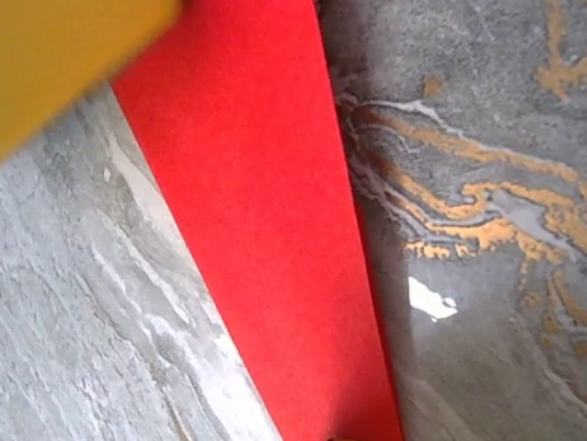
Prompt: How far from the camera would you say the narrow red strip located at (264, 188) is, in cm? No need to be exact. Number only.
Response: 9

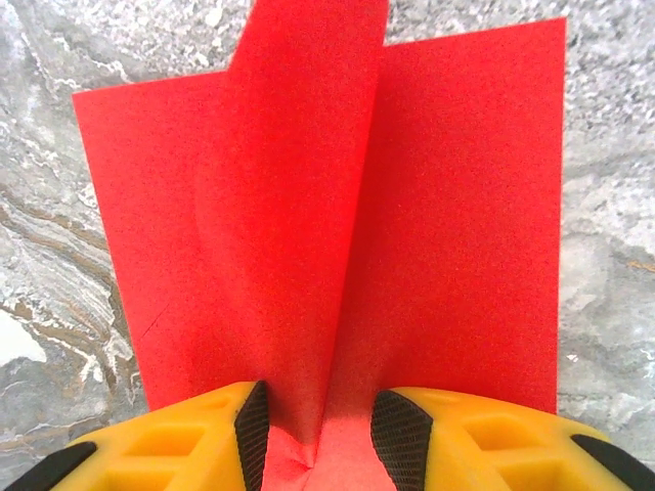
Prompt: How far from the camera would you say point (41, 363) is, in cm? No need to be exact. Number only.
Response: 9

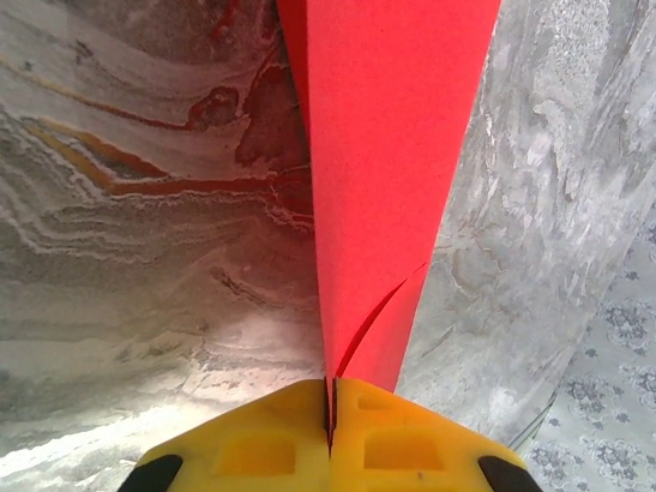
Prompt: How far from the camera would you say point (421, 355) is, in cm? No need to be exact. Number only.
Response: 20

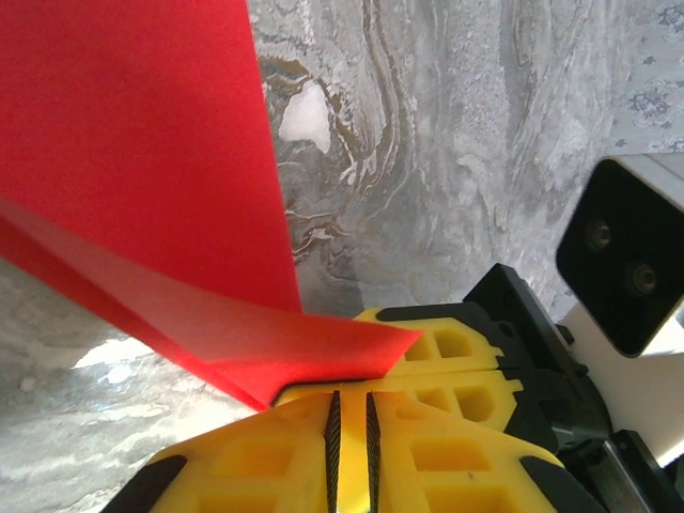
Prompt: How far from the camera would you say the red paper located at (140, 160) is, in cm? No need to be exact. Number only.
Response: 8

